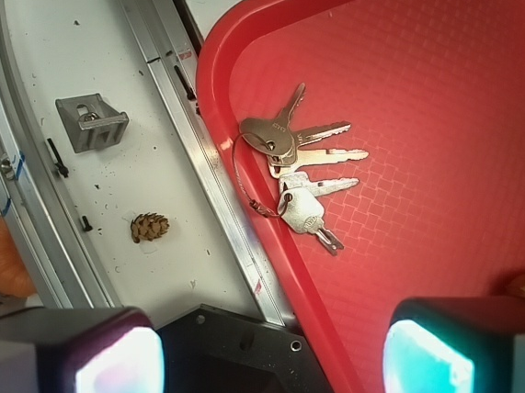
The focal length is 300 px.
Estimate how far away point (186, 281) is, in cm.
21.0
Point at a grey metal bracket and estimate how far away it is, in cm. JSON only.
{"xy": [95, 121], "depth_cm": 17.1}
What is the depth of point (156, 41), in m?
0.18
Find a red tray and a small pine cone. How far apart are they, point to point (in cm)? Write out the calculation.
Red tray: pixel (463, 130), depth: about 19.8 cm
Small pine cone: pixel (148, 227), depth: about 19.9 cm
Offset across the image: about 22.2 cm
Depth offset = 19.9 - 19.8 = 0.1 cm
Distance = sqrt(offset across the image^2 + depth offset^2) = sqrt(22.2^2 + 0.1^2) = 22.2 cm
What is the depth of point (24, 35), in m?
0.19
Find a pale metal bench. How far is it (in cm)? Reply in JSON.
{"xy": [97, 77], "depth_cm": 20.2}
